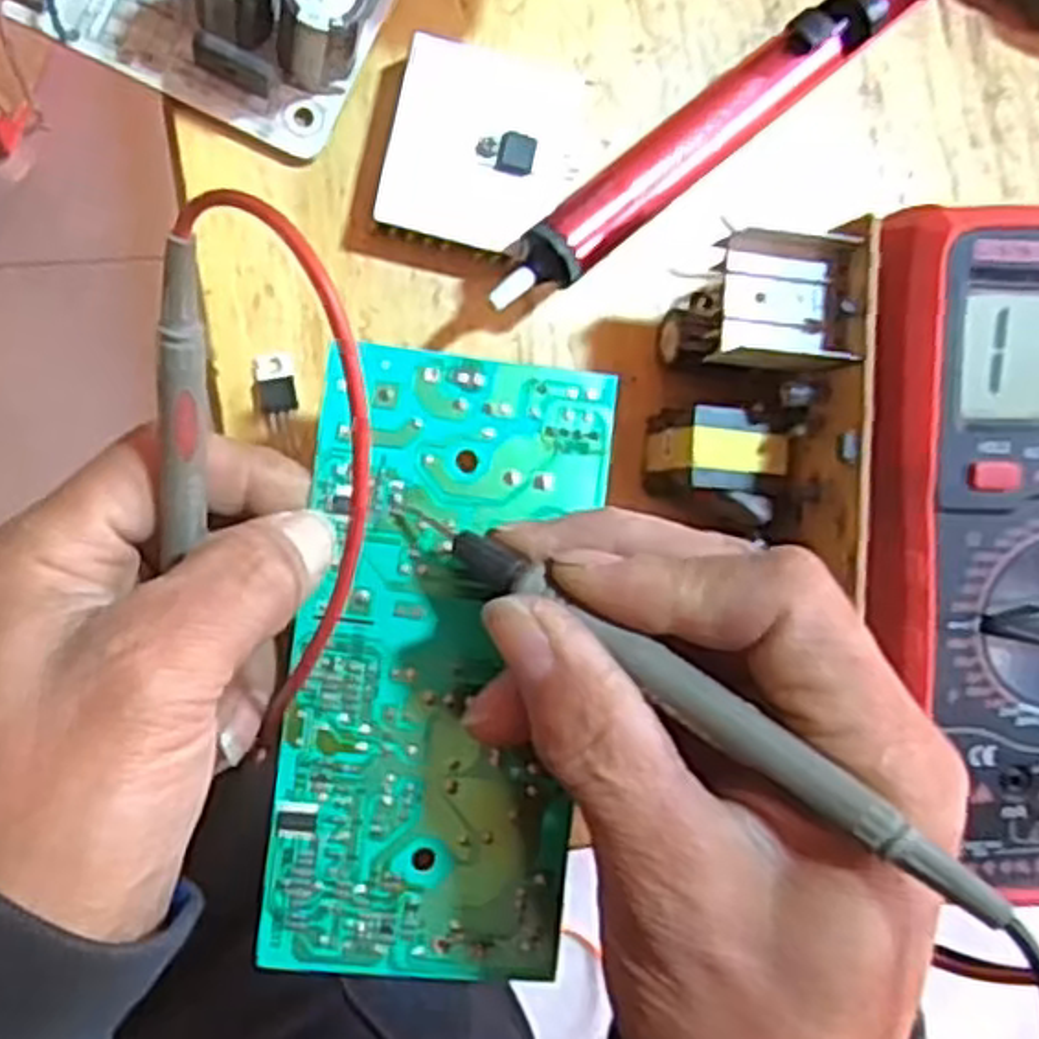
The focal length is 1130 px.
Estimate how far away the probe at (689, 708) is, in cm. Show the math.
Edge pixels: (406, 508), (1015, 917)
Real size ≈ 15.2 cm
Apparent size = √((1015 - 406)² + (917 - 508)²) = 734 px
Depth = focal length · real size / apparent size = 1130 · 15.2 / 734 = 23.4 cm
